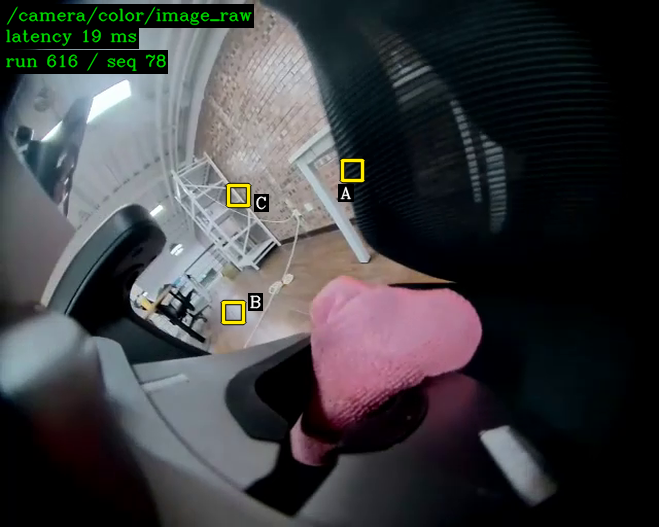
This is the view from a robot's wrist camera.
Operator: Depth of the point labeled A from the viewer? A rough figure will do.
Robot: 0.1 m
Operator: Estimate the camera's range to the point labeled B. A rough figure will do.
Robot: 1.6 m
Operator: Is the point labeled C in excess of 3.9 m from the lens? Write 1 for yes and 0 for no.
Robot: 0
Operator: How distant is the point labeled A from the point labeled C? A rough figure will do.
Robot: 2.6 m
